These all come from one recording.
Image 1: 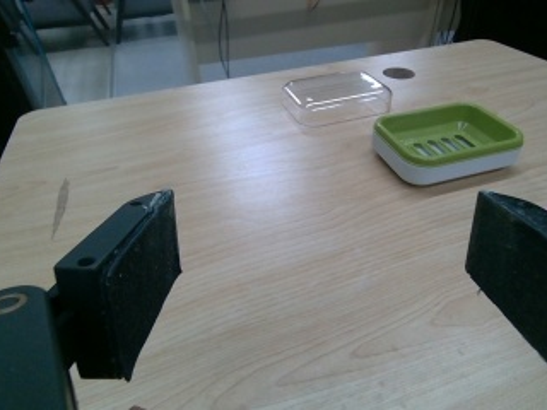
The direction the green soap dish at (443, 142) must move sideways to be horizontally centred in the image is left.
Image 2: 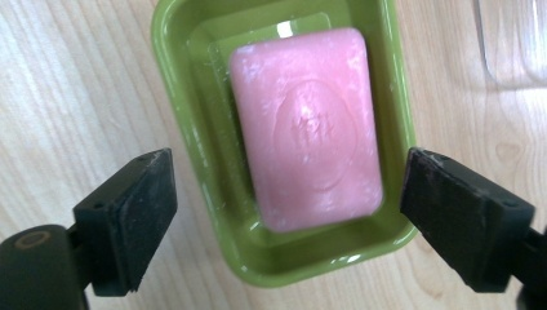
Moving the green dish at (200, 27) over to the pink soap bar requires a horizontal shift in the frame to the right.
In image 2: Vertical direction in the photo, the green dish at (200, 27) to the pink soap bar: down.
